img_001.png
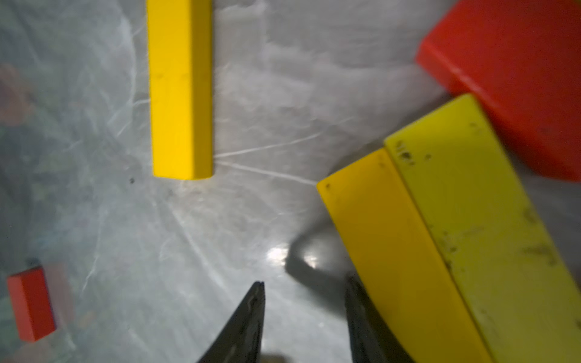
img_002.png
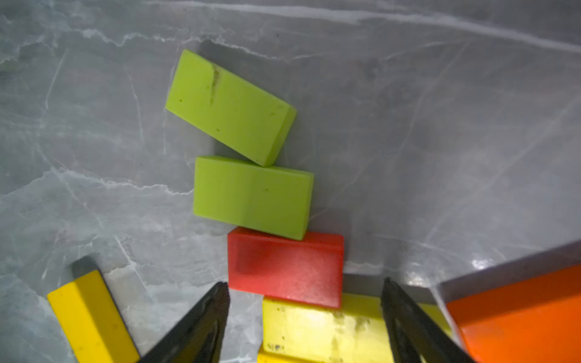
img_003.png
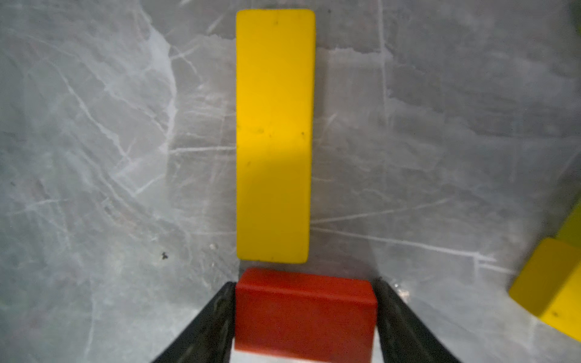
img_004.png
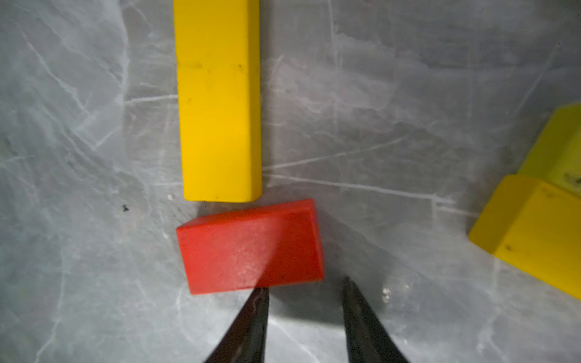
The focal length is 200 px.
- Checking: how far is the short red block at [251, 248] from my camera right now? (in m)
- It's about 0.084 m away.
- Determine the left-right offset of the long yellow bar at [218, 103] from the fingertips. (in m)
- About 0.031 m left.
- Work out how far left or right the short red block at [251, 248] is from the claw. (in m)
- 0.019 m left or so.
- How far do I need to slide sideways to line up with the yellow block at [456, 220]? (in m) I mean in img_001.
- Probably 0.050 m right.
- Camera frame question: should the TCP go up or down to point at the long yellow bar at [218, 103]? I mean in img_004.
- It's up.
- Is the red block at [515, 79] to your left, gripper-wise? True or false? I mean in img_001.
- false
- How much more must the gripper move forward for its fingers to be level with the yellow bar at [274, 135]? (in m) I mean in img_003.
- 0.014 m.
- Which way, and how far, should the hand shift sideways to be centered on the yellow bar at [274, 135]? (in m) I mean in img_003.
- Close to 0.009 m left.
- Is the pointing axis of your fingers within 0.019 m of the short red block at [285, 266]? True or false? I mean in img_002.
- true
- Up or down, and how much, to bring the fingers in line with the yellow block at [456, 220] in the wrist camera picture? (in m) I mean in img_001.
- Move 0.047 m up.
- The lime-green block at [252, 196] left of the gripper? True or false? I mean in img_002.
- true
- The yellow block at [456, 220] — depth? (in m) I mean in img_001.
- About 0.065 m.
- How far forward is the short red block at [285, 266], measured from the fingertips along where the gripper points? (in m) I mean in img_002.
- Approximately 0.010 m.
